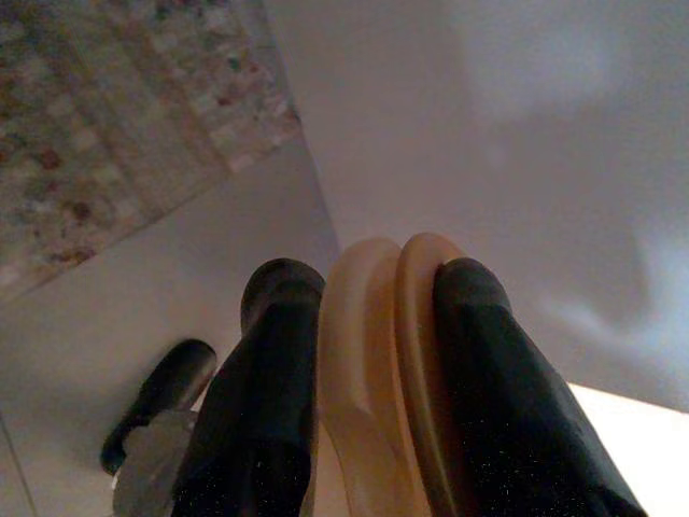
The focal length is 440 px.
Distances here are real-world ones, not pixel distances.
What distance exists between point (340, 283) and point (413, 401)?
0.03 m

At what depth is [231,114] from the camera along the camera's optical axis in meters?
0.61

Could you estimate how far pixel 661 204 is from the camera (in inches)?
8.65

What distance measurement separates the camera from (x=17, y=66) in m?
0.52

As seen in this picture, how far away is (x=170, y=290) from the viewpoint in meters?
0.60

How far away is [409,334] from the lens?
0.07m

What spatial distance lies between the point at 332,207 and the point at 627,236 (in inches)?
18.03

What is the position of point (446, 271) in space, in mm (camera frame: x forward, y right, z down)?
(89, 20, 3)

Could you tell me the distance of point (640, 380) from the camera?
27.0 centimetres

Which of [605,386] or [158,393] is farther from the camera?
[158,393]

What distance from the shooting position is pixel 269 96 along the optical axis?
2.061ft

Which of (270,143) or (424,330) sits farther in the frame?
(270,143)

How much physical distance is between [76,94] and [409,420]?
0.63m

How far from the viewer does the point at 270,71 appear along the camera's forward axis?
62.7 cm

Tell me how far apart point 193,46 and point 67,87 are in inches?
6.47

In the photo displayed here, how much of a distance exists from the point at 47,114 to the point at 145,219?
0.539 feet

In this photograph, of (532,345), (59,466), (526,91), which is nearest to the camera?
(532,345)

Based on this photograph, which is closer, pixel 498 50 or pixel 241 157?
pixel 498 50

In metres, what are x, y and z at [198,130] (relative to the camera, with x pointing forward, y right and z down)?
(0.599, -0.204, -0.171)

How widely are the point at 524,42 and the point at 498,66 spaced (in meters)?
0.03

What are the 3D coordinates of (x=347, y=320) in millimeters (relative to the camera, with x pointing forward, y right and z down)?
(74, 0, 11)

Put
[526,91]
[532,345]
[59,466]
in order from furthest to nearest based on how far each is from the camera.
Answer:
1. [59,466]
2. [526,91]
3. [532,345]

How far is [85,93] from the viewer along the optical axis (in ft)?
1.79
